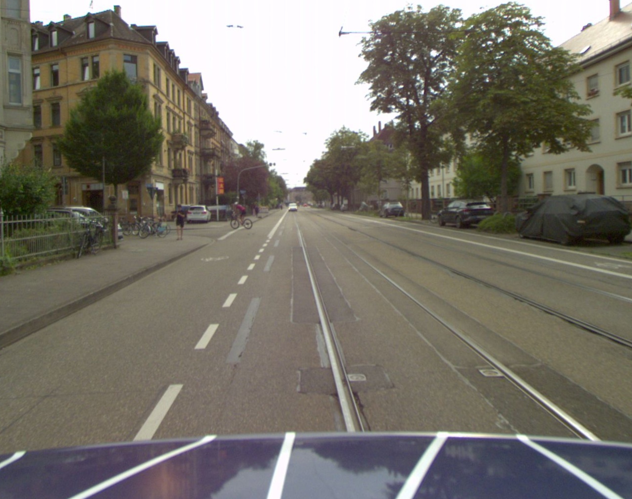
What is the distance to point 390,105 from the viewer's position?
29180 millimetres

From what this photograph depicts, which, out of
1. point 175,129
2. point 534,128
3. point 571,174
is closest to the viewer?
point 534,128

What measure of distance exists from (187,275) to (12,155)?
13.0m

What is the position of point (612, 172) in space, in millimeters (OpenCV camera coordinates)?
(18322, -4893, 28698)

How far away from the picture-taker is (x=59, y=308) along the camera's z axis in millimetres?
7370

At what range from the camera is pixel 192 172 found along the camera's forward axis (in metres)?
53.1

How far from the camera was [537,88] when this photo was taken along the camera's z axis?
19.2 m

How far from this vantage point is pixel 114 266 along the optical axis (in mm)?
11947

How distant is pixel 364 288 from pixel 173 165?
40.7 metres

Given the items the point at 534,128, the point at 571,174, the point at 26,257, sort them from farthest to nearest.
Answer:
the point at 571,174, the point at 534,128, the point at 26,257

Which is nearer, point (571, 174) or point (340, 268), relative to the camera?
point (340, 268)

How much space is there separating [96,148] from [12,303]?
1645 cm

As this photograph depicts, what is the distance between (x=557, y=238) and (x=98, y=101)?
2184 cm

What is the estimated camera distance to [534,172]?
123 feet

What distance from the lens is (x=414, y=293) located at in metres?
8.24

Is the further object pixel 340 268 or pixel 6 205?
pixel 6 205

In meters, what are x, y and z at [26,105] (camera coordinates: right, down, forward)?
(-12.98, -6.41, 18.95)

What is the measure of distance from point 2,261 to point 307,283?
661 cm

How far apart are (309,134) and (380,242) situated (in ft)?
35.5

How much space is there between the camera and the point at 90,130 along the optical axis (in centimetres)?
2198

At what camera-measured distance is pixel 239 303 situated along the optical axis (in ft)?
25.3

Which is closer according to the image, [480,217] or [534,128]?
[534,128]

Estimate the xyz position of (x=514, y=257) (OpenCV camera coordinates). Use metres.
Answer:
(5.51, 0.18, 12.96)
